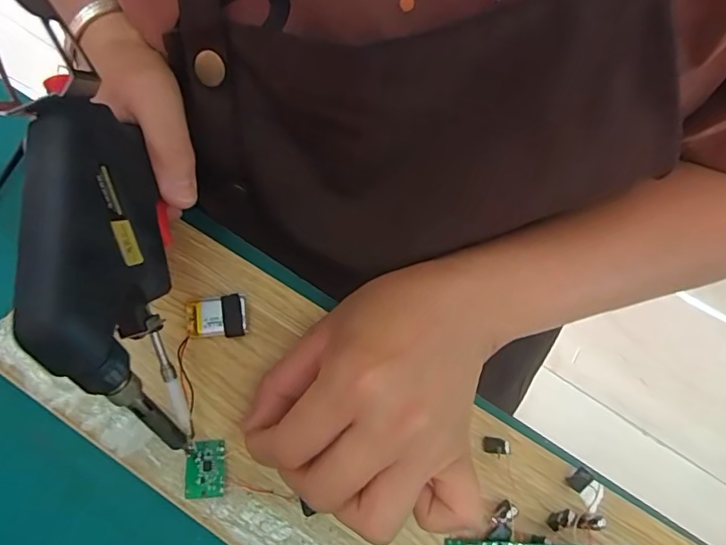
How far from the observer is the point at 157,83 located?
0.229m

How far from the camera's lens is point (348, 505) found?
197mm

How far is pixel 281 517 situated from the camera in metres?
0.226

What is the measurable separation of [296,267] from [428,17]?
141mm

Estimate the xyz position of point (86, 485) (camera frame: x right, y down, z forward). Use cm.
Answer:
(-14.1, 10.8, 23.4)

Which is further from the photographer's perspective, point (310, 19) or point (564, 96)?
point (310, 19)

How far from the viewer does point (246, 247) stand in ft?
0.913

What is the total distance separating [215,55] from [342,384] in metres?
0.170

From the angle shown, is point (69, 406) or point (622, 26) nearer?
point (622, 26)

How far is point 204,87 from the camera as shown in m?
0.251

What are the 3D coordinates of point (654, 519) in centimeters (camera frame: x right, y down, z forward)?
(13.5, 11.7, 24.7)

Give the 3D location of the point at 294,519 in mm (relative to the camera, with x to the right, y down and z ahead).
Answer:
(-33, 116, 227)

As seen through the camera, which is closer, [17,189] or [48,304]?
[48,304]

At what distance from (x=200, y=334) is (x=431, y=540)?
0.490ft

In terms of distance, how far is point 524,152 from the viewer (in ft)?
0.717

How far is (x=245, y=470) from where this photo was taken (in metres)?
0.230

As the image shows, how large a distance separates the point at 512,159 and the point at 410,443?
0.125m

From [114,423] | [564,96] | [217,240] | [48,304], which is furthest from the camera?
[217,240]

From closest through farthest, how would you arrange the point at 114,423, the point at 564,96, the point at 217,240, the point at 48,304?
the point at 48,304, the point at 564,96, the point at 114,423, the point at 217,240

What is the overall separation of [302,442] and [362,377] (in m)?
0.036

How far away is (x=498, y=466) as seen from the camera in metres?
0.240

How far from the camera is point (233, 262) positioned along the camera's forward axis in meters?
0.270

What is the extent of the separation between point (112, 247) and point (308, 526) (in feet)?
0.503
